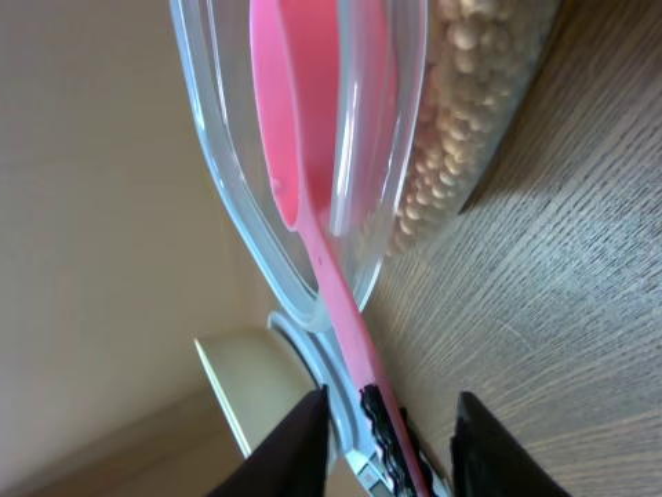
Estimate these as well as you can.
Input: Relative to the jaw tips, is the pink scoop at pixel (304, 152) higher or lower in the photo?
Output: higher
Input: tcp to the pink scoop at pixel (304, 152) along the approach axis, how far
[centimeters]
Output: 4 centimeters
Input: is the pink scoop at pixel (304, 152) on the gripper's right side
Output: nope
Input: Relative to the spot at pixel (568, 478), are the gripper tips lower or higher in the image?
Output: higher
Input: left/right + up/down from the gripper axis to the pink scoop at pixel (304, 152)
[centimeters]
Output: 2 centimeters to the left and 5 centimeters up
